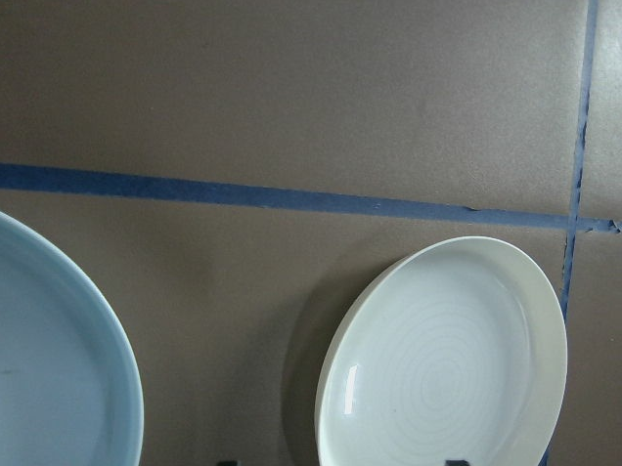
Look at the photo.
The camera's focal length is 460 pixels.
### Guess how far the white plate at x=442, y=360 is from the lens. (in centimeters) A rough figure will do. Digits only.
27

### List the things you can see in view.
I can see a white oval dish, part of a pale bluish dish, and a brownish-grey surface with strips of blue tape.

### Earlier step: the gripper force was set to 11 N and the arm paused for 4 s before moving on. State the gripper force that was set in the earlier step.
The gripper force was set to 11 N.

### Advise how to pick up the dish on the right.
Grip it gently by the rim and keep it level as you lift, since it may be smooth and breakable.

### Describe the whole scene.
Two shallow, light-coloured dishes sit on a brownish-grey surface, one at the lower right and the other cut off by the left edge. Strips of blue tape cross on the surface near the right side. Both dishes look empty.

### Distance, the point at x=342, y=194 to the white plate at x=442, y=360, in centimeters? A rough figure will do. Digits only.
12

